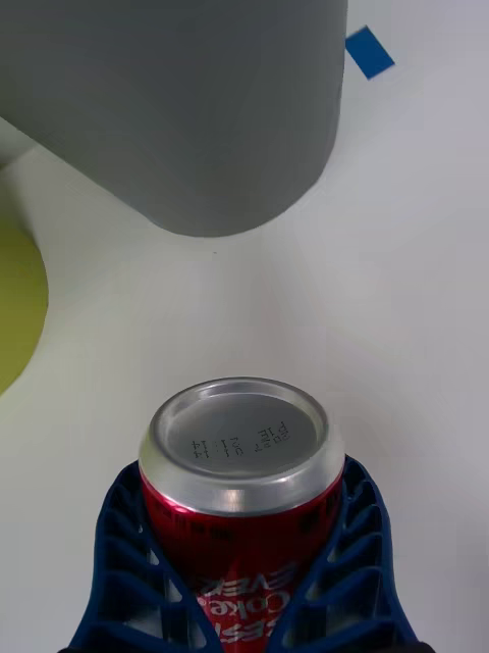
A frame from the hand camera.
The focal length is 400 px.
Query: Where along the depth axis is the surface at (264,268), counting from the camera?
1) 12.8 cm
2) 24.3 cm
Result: 2
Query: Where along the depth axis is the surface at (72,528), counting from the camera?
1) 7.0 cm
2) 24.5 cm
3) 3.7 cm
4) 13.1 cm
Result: 2
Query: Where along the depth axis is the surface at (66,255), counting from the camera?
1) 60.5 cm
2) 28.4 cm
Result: 2
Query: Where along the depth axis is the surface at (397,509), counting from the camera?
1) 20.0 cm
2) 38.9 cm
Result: 1
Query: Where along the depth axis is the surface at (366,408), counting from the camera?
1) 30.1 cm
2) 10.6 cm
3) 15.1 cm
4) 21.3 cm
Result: 4
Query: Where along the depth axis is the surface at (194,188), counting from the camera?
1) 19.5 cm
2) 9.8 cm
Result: 1
